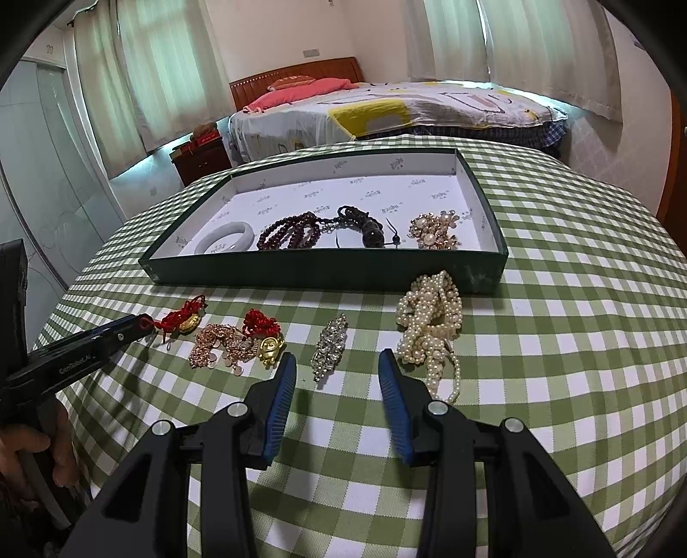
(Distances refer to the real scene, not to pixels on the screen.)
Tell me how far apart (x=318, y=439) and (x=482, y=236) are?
179mm

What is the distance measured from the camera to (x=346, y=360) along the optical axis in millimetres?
143

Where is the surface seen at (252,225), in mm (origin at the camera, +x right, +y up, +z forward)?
(-93, 78, 277)

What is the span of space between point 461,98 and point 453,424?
1.087 meters

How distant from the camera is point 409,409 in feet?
0.258

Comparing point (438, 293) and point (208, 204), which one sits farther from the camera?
point (208, 204)

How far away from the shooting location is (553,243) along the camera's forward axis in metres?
0.171

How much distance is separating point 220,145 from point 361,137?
180.1 cm

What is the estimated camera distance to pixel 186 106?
5.218 ft

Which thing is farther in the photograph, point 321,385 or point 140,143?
point 140,143

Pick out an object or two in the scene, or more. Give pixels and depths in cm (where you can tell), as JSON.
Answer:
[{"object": "pearl necklace", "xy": [431, 323]}, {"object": "crystal clip", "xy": [328, 350], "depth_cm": 14.4}, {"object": "dark green tray", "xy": [326, 272], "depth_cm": 17.1}]

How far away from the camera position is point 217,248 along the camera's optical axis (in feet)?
0.859

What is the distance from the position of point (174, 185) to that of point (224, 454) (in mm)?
2723

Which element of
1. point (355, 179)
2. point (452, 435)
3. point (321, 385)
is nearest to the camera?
point (452, 435)

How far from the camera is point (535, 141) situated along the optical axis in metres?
0.783

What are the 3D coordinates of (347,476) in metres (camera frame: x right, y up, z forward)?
(0.005, -0.082, 0.099)

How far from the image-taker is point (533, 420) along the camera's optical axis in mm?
92

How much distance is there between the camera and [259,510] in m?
0.090
